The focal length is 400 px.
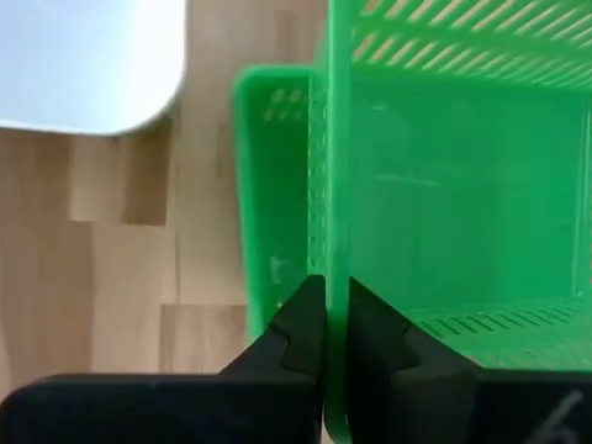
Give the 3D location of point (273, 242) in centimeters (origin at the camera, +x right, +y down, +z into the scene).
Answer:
(-1.3, 1.1, 21.9)

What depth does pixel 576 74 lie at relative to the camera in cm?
19.6

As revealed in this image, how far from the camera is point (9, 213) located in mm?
190

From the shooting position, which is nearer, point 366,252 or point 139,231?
point 366,252

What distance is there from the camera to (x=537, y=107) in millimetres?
203

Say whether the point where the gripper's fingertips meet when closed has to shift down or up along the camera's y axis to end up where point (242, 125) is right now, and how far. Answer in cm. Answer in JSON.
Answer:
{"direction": "up", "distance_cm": 7.0}

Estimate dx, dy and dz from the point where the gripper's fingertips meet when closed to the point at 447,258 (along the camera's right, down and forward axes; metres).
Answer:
(0.064, -0.002, 0.086)

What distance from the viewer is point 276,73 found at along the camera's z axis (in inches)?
8.08

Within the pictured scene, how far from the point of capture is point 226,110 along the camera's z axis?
0.21m

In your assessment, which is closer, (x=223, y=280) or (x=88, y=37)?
(x=88, y=37)

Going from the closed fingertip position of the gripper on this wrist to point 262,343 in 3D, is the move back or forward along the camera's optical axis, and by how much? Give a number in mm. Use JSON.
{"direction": "back", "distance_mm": 43}

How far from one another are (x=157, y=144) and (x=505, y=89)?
17.7 cm

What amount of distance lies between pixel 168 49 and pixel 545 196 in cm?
20.7

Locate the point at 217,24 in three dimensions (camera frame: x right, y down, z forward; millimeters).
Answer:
(-40, -100, 202)

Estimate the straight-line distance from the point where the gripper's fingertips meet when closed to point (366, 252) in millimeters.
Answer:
76

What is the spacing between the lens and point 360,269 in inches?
7.16

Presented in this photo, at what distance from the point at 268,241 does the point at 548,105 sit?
0.16 m

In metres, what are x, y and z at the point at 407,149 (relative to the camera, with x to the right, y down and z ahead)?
(0.052, -0.033, 0.185)

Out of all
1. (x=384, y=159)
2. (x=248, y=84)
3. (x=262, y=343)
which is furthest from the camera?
(x=248, y=84)

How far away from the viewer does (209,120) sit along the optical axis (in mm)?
207

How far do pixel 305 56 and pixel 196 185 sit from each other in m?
0.09

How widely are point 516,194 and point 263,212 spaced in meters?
0.13

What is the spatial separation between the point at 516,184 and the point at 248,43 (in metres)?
0.16

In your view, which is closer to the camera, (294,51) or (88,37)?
(88,37)

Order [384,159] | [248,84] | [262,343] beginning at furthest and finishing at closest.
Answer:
[248,84] > [384,159] > [262,343]

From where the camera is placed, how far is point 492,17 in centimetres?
15.2

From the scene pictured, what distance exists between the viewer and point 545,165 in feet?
0.68
